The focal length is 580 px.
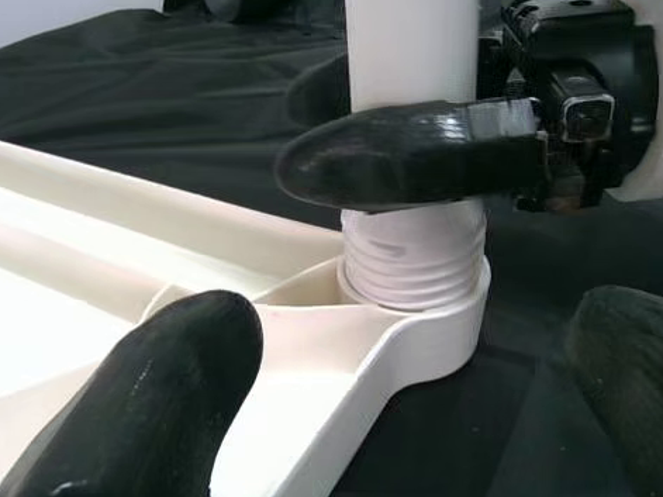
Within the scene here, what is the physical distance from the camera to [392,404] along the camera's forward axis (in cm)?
21.4

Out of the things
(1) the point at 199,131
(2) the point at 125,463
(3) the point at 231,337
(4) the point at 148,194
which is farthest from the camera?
(1) the point at 199,131

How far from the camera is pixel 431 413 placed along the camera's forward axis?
0.209 m

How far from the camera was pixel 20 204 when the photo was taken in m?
0.342

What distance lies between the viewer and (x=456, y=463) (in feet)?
0.627

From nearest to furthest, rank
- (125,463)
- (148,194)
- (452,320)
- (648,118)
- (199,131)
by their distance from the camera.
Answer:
1. (125,463)
2. (648,118)
3. (452,320)
4. (148,194)
5. (199,131)

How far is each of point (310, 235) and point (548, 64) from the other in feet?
0.380

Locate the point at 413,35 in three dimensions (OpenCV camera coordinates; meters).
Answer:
(0.022, -0.056, 0.153)

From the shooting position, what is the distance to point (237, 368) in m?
0.090

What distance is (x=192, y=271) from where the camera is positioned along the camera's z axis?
10.82 inches

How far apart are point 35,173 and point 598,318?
31.9cm

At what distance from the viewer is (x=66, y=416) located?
0.210ft

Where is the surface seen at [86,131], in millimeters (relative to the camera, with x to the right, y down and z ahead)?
(-179, -85, 436)

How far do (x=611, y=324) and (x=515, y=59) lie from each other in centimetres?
11.0

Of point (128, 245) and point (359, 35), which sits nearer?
point (359, 35)

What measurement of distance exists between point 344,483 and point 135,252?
0.161 m

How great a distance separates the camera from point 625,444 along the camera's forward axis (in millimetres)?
80

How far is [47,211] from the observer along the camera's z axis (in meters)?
0.331

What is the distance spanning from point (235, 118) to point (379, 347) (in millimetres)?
281

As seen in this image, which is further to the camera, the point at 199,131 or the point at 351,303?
the point at 199,131

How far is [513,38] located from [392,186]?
0.203 ft

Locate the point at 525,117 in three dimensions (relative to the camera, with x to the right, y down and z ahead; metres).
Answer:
(0.051, -0.034, 0.149)

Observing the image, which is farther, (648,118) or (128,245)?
(128,245)
